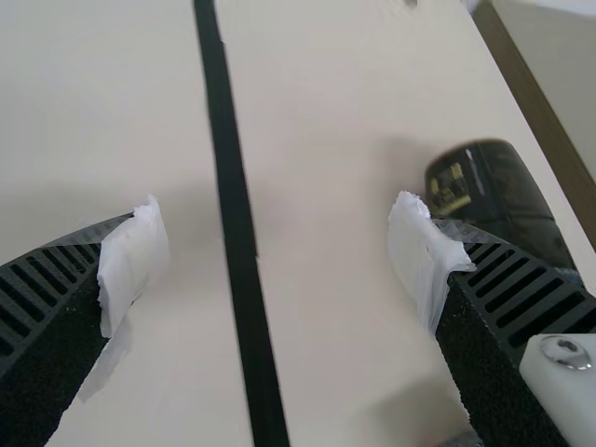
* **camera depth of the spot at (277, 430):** 18.6 centimetres
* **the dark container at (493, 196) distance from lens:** 23.3 centimetres
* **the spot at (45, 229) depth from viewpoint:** 19.2 centimetres
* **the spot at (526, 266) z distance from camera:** 7.8 centimetres
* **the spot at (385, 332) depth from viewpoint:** 22.7 centimetres
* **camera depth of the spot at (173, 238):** 21.2 centimetres
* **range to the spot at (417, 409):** 21.2 centimetres
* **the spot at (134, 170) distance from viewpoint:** 22.1 centimetres
